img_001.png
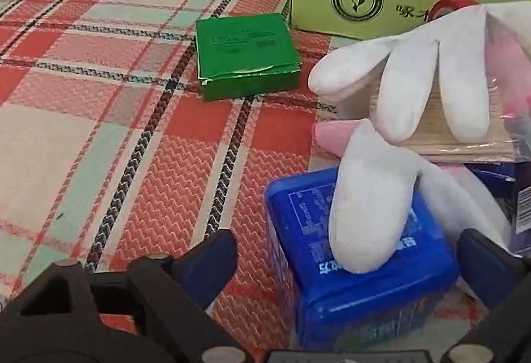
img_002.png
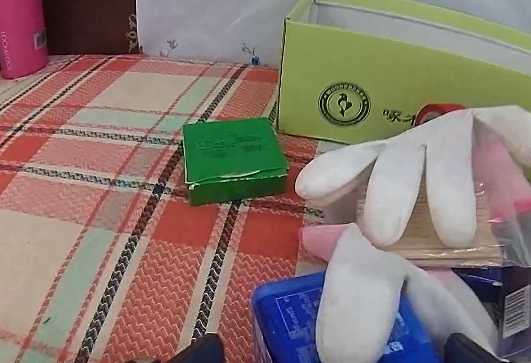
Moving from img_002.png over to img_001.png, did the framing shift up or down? down
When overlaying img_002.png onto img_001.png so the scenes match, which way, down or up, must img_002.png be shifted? up
